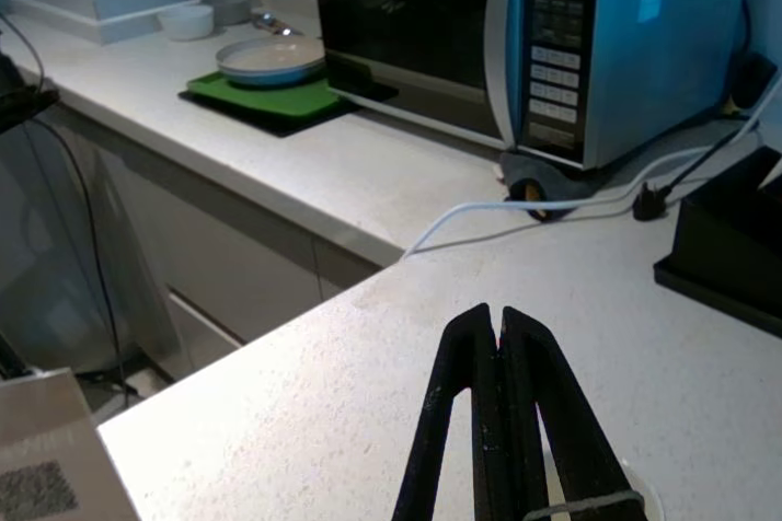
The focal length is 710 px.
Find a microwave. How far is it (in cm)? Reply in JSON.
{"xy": [552, 60], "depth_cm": 79.2}
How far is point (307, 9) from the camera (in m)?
1.565
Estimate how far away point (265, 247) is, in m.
1.098
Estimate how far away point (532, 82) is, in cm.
82.4
